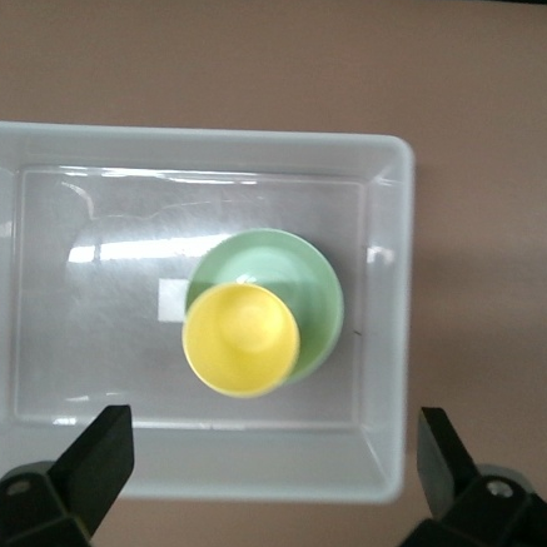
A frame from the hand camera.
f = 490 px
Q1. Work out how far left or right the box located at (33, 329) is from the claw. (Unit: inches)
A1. 8.6 in left.

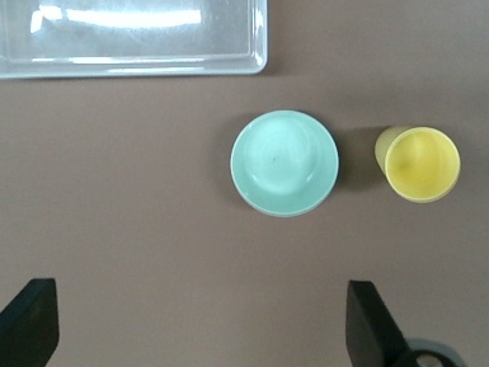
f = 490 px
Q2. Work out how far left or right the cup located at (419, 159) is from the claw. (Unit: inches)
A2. 8.7 in right.

